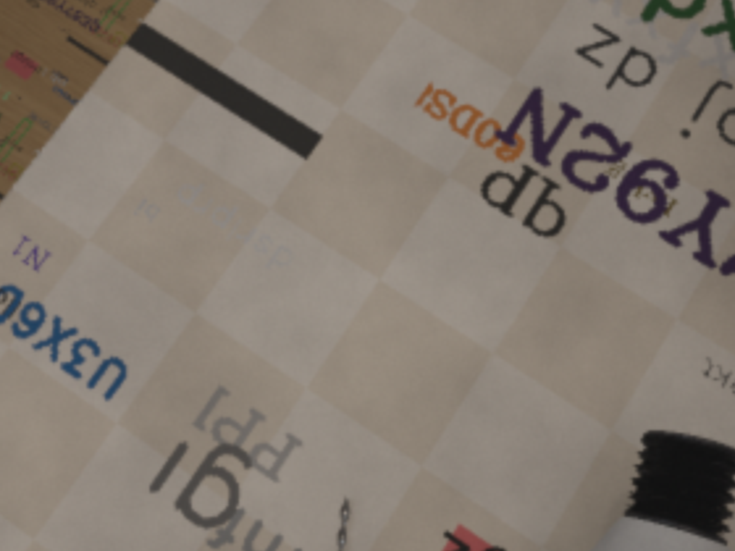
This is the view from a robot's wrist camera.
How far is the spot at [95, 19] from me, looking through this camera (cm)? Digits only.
104.3

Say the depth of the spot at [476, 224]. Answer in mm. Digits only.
247

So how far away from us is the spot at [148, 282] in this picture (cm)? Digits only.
21.9

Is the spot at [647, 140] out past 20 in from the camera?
No.

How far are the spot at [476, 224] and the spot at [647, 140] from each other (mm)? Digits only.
69

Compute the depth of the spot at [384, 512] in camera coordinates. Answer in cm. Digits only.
21.5

